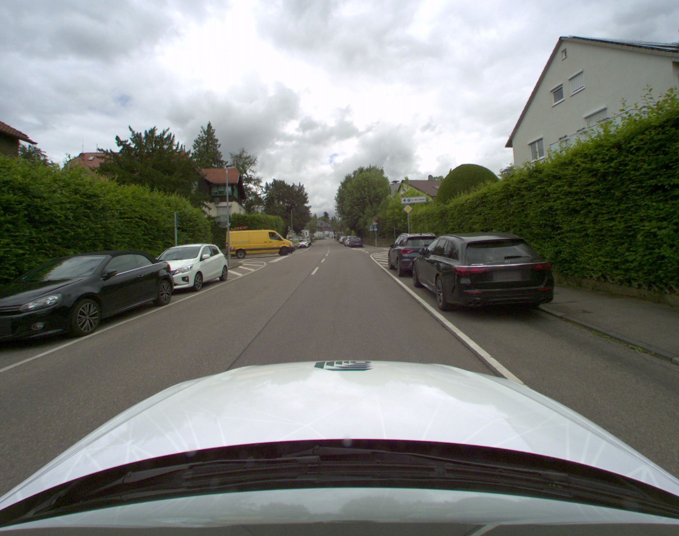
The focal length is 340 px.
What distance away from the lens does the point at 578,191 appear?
292 inches

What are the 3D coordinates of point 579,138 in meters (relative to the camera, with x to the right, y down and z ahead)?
(5.35, -2.84, 7.42)

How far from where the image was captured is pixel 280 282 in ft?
37.8

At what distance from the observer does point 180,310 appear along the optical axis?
767 cm

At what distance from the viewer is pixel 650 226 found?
5.84 meters

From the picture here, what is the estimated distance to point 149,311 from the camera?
7883mm

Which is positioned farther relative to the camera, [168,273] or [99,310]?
[168,273]

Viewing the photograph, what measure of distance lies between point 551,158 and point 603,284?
3.19 meters

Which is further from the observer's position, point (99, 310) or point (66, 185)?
point (66, 185)

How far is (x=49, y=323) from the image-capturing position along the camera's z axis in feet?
17.8

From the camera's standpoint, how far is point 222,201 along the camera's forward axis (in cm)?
4668

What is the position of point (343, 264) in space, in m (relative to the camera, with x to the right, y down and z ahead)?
(0.21, -0.21, 17.52)

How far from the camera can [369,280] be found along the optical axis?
37.2ft

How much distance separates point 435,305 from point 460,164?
44.3 feet

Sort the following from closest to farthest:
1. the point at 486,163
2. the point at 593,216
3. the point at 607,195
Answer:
the point at 607,195 → the point at 593,216 → the point at 486,163

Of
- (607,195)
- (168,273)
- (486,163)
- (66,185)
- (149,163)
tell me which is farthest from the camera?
(149,163)

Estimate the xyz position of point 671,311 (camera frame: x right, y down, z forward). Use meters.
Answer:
(5.45, 0.69, 5.79)

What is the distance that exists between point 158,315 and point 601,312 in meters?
8.42

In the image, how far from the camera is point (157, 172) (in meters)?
30.4

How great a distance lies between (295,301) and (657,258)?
6.97 m

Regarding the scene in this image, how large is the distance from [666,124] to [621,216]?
71.3 inches

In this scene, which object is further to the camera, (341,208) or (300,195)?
(341,208)

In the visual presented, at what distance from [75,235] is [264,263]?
1104 centimetres
